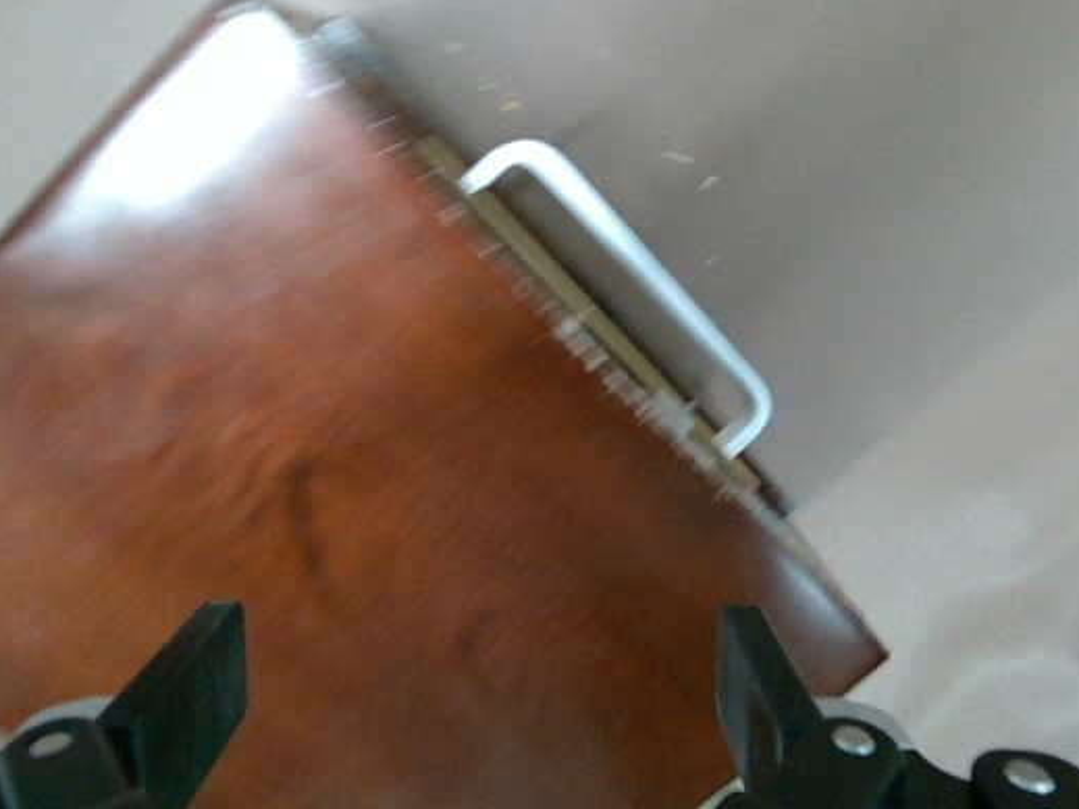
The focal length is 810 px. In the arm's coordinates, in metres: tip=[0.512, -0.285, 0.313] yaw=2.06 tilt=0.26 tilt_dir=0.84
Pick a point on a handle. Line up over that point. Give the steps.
Handle: at (539, 159)
Where the gripper would land: (472, 395)
Gap right in the image ≈ 0.030 m
Gap up in the image ≈ 0.070 m
Image right, in the arm's axes = (cos(yaw), sin(yaw)) = (cos(2.06), sin(2.06)) = (-0.470, 0.883)
Image up, in the arm's axes = (-sin(yaw), cos(yaw)) = (-0.883, -0.470)
Move = gap right × image right + gap up × image up = 0.030 × (-0.470, 0.883) + 0.070 × (-0.883, -0.470) = (-0.076, -0.006) m
Goal = tip + move = (0.512, -0.285) + (-0.076, -0.006) = (0.436, -0.291) m
Length of the move = √((-0.076)² + (-0.006)²) = 0.076 m
Lined up to begin with (within 0.02 m)? 0.076 ≥ 0.02, so no
